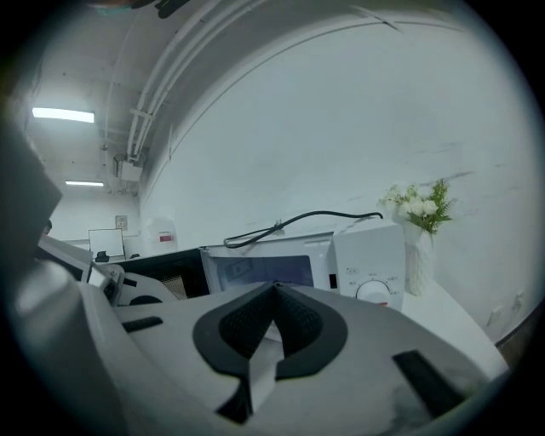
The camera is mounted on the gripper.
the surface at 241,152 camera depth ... 717 mm
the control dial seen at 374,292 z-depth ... 115 mm
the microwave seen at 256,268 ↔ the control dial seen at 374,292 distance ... 519 mm
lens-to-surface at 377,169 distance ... 374 mm
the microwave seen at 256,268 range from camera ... 572 mm
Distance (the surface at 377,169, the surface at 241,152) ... 698 mm
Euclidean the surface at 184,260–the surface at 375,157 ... 713 mm
